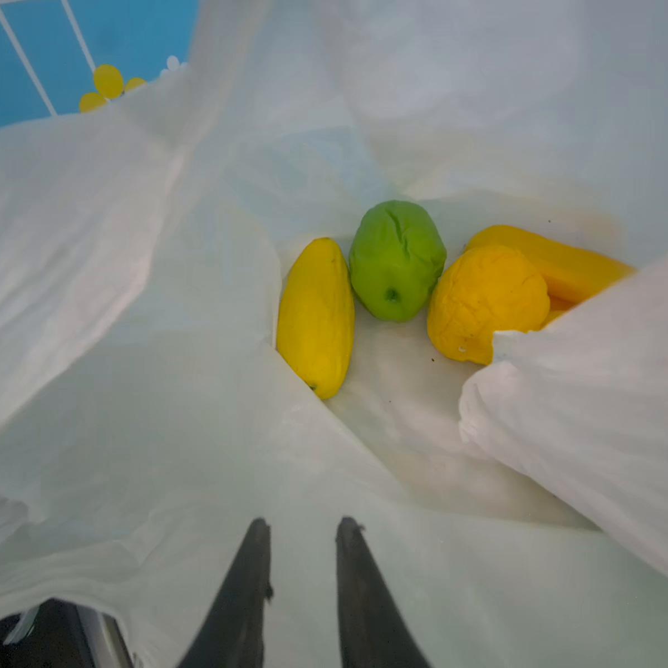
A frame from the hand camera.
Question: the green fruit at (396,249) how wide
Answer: 64mm.

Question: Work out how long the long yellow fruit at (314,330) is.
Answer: 109mm.

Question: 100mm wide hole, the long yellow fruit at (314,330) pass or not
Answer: Yep.

